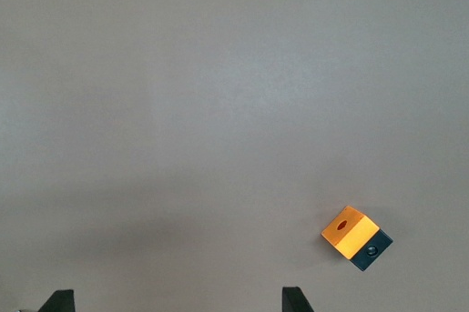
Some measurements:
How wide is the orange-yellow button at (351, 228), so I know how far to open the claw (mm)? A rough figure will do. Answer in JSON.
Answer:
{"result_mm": 68}
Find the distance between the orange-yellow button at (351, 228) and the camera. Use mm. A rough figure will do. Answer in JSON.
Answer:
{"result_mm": 566}
